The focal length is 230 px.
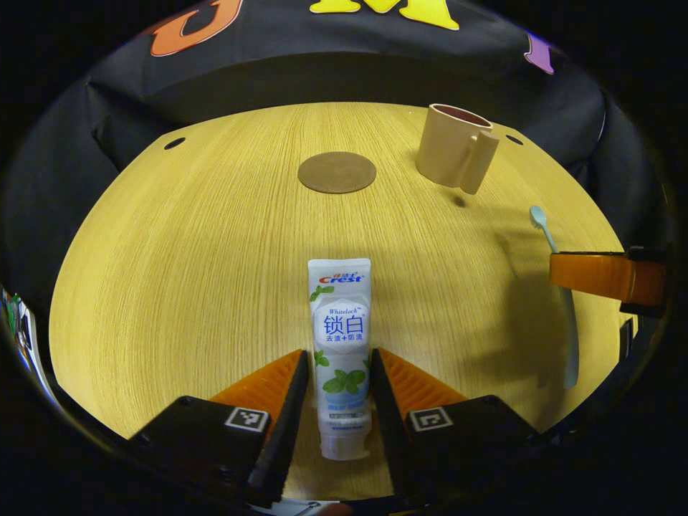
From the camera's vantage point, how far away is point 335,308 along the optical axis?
12.1cm

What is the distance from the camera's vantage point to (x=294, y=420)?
78mm

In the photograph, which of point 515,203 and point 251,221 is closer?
point 251,221

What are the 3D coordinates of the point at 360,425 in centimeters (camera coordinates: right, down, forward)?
(1.0, 11.3, 10.2)

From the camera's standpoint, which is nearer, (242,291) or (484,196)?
(242,291)

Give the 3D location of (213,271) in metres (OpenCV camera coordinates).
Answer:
(-0.113, 0.012, 0.175)

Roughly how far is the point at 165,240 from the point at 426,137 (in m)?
0.319

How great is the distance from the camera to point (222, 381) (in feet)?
0.405

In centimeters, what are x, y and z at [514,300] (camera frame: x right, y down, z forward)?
(15.6, 4.3, 16.4)

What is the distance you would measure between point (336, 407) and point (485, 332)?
129 millimetres

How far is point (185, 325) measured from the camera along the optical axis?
0.145m

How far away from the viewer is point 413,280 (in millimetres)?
175

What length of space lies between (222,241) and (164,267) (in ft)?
0.229

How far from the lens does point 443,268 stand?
0.599 feet

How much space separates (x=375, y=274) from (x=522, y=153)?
0.513 meters

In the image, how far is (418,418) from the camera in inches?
2.42

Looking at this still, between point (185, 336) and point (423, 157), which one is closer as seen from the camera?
point (185, 336)

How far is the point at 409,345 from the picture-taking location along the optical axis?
0.146 metres

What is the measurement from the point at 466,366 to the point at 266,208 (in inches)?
9.42

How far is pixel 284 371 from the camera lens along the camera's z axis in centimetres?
11.1

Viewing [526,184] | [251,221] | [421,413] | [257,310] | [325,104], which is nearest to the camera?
[421,413]

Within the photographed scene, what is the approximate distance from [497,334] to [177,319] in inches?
10.40

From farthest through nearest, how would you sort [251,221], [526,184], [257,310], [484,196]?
1. [526,184]
2. [484,196]
3. [251,221]
4. [257,310]
